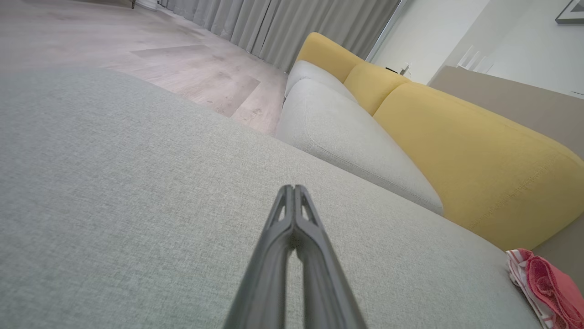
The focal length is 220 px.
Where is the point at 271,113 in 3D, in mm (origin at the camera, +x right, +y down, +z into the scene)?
(-149, -444, 1628)

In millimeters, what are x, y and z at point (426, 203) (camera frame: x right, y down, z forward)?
(427, 92, 696)

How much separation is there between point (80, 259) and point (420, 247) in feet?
1.19

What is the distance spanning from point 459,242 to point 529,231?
0.52 meters

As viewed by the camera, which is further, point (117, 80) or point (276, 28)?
point (276, 28)

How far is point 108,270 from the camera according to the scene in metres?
0.13

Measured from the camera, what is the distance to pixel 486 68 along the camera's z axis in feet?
5.11

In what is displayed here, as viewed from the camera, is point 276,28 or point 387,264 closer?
point 387,264

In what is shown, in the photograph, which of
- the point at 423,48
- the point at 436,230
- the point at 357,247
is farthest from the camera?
the point at 423,48

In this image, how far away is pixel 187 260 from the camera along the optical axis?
6.07 inches

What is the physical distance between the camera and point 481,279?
0.33 metres

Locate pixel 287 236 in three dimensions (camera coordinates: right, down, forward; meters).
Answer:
(-0.002, 0.021, 0.075)

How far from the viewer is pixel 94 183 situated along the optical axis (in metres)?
0.17

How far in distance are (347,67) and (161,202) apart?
277.6cm

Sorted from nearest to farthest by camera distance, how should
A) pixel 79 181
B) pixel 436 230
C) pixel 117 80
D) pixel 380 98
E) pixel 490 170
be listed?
pixel 79 181, pixel 117 80, pixel 436 230, pixel 490 170, pixel 380 98

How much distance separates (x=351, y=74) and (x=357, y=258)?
2630 mm

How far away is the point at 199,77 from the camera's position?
151.3cm

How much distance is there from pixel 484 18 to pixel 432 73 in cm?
44.8

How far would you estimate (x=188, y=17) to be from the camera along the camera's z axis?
300.8 centimetres

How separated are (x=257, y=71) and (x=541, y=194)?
2.52m

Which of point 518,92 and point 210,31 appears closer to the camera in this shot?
point 518,92

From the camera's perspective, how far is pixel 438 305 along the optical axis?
235 millimetres

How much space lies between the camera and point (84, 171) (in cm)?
17.0
